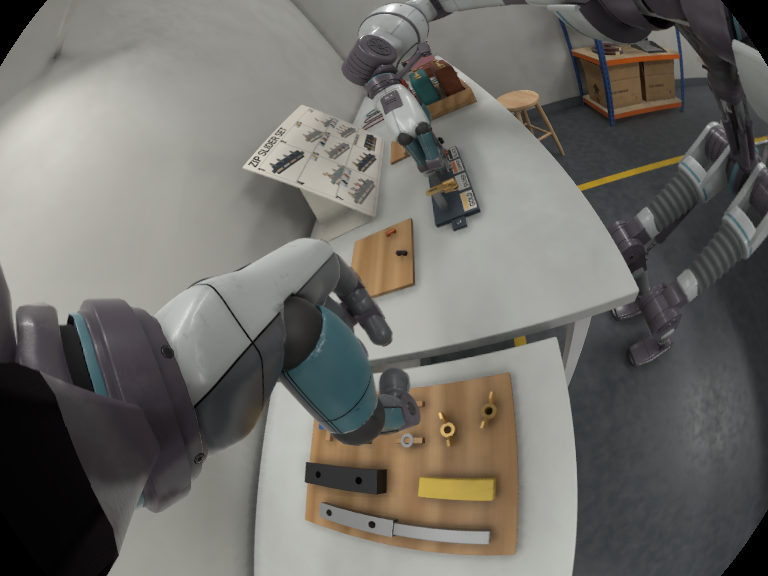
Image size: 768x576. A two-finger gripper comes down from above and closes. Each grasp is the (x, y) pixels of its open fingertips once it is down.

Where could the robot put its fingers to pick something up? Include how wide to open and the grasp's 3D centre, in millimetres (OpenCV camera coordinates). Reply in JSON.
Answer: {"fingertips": [[345, 495], [347, 458]], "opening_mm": 51, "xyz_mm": [-47, 238, 275]}

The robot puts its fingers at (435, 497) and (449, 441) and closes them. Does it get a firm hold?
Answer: No

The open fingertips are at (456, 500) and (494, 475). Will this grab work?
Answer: No

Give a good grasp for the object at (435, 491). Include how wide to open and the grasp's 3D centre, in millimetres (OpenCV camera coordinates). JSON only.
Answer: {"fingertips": [[456, 506], [459, 467]], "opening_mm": 44, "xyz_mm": [75, 201, 210]}

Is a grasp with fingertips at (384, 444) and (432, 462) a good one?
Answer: No

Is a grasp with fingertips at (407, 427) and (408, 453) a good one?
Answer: Yes

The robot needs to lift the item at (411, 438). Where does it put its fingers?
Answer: [[409, 424], [413, 455]]

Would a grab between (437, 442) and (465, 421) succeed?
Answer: Yes

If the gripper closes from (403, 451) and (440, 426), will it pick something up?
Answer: No

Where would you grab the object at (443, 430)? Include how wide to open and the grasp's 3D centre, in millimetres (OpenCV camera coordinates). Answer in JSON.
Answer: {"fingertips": [[436, 440], [463, 418]], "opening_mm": 38, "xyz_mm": [70, 150, 249]}

